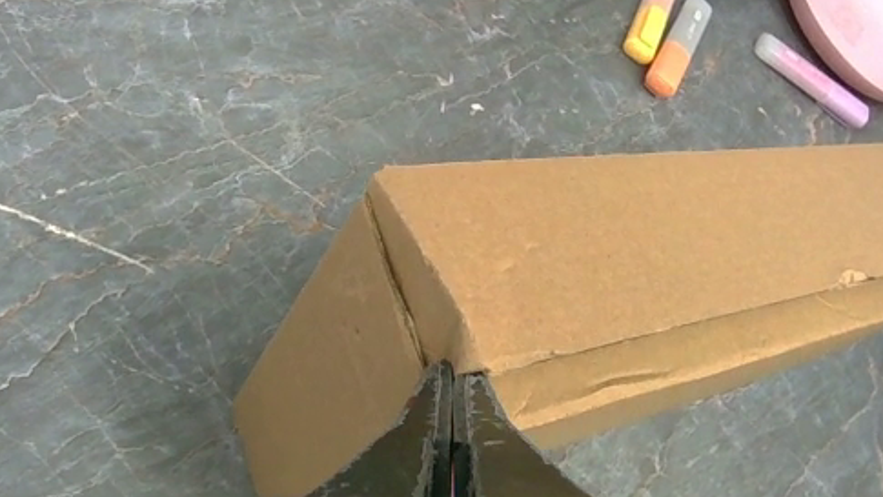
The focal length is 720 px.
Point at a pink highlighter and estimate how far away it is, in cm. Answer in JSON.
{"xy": [772, 51], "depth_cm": 57.4}
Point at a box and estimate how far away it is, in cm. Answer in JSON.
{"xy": [616, 288], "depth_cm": 16.8}
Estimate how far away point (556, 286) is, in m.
0.162
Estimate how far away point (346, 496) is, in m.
0.082
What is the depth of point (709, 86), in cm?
53.7
